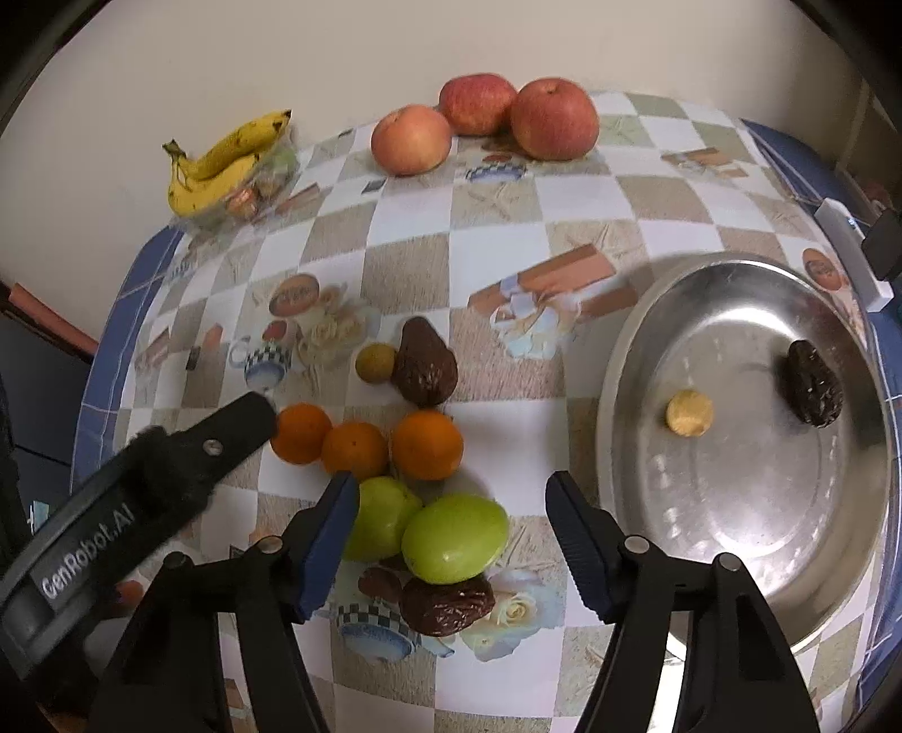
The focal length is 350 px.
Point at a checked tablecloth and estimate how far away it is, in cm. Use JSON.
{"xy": [507, 226], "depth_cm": 21.5}
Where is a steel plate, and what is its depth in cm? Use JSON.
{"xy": [644, 360], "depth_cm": 15.5}
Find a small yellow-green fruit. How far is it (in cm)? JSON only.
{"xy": [375, 362], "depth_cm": 18.9}
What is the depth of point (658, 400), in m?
0.160
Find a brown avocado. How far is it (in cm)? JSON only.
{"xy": [423, 364], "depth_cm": 17.2}
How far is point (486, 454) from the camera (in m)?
0.178
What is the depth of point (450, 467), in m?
0.161
